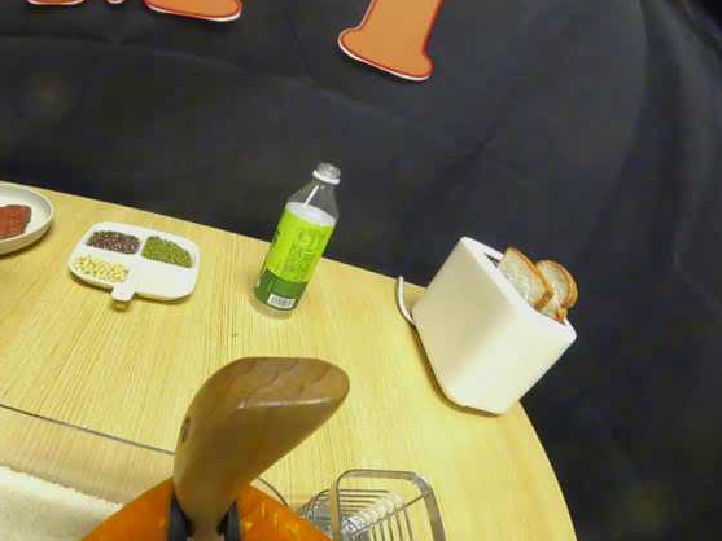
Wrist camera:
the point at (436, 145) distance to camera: 69.0 centimeters.
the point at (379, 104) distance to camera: 63.1 centimeters.
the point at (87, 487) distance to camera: 17.6 centimeters.
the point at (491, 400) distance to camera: 46.3 centimeters.
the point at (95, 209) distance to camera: 54.3 centimeters.
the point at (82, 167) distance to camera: 55.4 centimeters.
